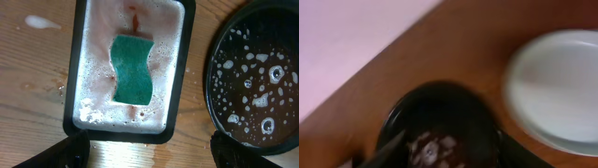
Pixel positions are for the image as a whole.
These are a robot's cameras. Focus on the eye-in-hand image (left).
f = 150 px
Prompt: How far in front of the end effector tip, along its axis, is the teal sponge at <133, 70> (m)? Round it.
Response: Around 0.17 m to go.

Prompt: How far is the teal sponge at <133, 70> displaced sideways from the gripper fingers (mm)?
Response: About 28 mm to the left.

